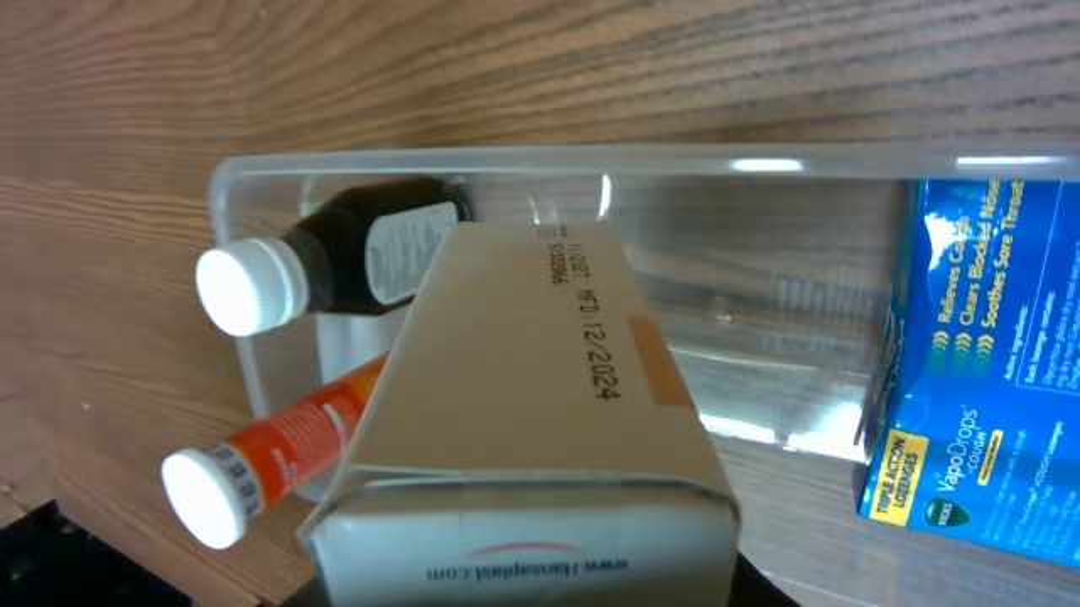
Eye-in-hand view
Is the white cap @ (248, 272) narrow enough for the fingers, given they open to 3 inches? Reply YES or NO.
YES.
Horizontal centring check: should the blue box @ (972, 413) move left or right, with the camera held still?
left
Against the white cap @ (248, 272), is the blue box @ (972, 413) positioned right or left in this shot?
right
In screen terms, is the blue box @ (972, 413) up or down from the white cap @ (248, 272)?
down
